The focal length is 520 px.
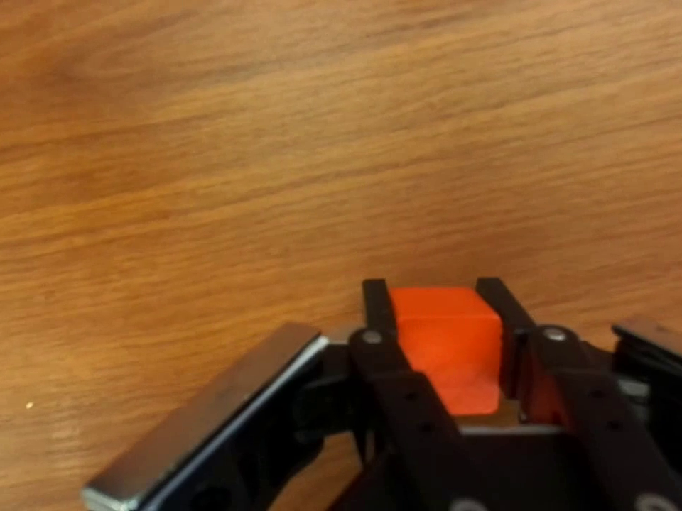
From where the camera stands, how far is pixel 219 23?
18.9 cm

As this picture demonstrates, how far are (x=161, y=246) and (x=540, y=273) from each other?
13.7 cm

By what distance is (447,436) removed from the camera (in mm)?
83

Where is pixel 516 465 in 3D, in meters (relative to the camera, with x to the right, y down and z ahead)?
(0.029, 0.035, 0.085)

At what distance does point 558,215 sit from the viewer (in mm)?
175

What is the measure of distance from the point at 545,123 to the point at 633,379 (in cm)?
9.2

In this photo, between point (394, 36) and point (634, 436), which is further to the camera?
point (394, 36)

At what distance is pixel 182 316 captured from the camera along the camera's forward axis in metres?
0.197

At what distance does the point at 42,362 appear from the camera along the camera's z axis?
206 millimetres

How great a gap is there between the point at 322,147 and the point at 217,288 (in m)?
0.065

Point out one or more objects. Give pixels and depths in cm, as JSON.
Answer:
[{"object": "orange block", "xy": [450, 350], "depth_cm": 14.0}]

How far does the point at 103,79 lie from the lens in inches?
7.71

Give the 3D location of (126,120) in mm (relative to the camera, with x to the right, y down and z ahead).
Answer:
(-80, -50, 195)

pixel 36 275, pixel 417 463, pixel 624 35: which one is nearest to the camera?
pixel 417 463

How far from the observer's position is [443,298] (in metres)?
0.155

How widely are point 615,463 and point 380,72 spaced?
0.145m

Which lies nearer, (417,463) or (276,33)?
(417,463)

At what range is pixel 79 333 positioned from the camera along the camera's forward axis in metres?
0.203
